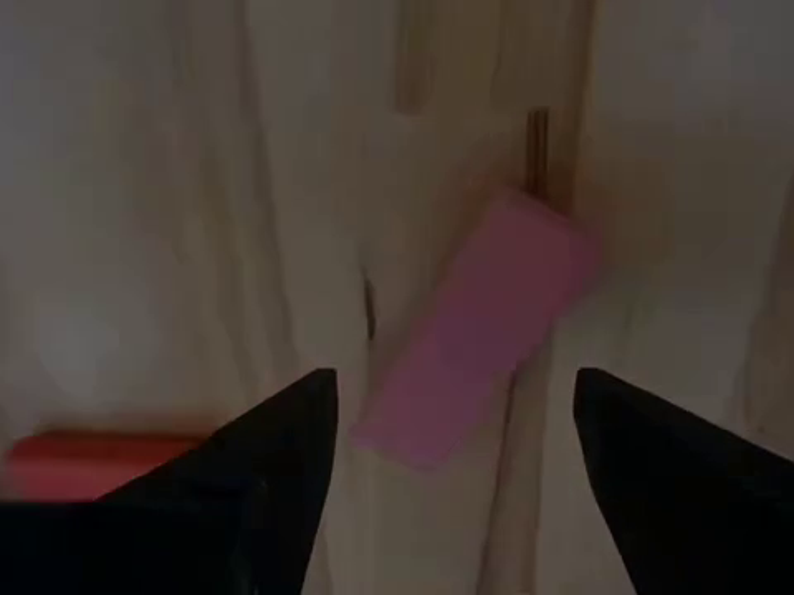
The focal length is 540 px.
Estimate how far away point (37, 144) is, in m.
0.14
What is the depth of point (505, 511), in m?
0.16
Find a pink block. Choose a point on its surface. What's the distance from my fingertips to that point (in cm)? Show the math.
Where the fingertips would meet: at (463, 396), depth ≈ 11.0 cm
Pink block: at (521, 270), depth ≈ 11.2 cm
Ahead = object depth − fingertip depth = 11.2 − 11.0 = 0.2 cm
Right of the fingertips ≈ 1.3 cm
Down from the fingertips ≈ -2.6 cm
Total distance = √(ahead² + right² + down²) = √(0.2² + 1.3² + (-2.6)²) = 2.9 cm
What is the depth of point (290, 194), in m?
0.13
